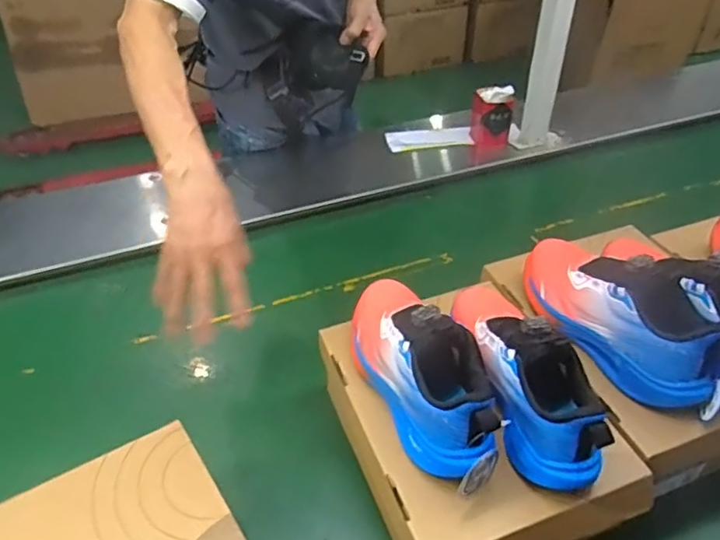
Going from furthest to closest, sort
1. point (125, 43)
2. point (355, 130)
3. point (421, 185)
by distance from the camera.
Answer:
point (355, 130) → point (421, 185) → point (125, 43)

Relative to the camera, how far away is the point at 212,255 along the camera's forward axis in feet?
2.010

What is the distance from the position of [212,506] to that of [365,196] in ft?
2.312

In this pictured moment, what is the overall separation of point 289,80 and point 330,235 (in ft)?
0.928

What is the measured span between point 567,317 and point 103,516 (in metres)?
0.518

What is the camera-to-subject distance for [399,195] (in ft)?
3.776

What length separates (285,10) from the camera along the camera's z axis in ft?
3.044

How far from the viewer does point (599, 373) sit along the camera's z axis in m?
0.664

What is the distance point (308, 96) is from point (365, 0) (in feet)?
0.632

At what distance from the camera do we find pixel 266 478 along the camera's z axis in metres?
0.687

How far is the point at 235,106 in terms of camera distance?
3.623ft

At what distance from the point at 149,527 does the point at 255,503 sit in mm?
161

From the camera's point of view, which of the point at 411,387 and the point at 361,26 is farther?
the point at 361,26

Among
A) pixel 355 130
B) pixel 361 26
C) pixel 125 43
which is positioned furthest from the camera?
pixel 355 130

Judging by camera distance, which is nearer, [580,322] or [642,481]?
[642,481]

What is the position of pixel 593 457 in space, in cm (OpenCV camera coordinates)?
(21.0, 16.9, 52.3)

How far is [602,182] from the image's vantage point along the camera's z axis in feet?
3.999

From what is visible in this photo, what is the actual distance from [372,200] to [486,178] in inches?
10.36

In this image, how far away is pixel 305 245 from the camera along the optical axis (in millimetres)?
1071

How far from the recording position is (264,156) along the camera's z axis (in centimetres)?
122.2

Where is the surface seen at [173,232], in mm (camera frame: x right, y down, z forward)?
(-201, -40, 625)

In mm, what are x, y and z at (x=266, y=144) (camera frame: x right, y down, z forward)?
(-193, -259, 1199)

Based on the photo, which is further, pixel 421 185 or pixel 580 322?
pixel 421 185
